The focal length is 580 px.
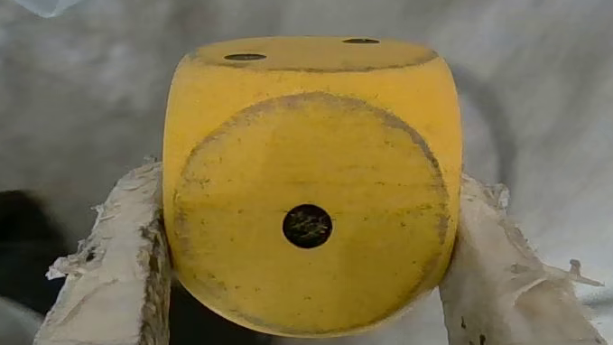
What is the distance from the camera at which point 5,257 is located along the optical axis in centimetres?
37.0

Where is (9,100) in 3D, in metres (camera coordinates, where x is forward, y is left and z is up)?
(0.556, 0.297, 0.072)

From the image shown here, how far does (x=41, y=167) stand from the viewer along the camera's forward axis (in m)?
0.574

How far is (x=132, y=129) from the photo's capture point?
56.1 centimetres

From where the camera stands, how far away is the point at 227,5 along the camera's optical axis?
0.528 metres

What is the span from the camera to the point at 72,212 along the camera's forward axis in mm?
587

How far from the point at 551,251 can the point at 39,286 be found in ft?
1.542

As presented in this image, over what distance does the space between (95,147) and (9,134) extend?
3.56 inches

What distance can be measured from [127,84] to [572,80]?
40.5 cm

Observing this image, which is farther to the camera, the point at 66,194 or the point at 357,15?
the point at 66,194

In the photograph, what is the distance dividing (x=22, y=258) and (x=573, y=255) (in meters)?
0.500

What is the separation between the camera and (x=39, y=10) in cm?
52.4

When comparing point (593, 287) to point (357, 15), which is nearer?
point (357, 15)

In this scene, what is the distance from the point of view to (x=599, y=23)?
52.6 centimetres

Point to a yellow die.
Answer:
[310,162]

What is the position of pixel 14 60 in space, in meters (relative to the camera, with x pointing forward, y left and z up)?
(0.545, 0.284, 0.108)

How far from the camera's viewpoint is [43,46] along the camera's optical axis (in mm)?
541
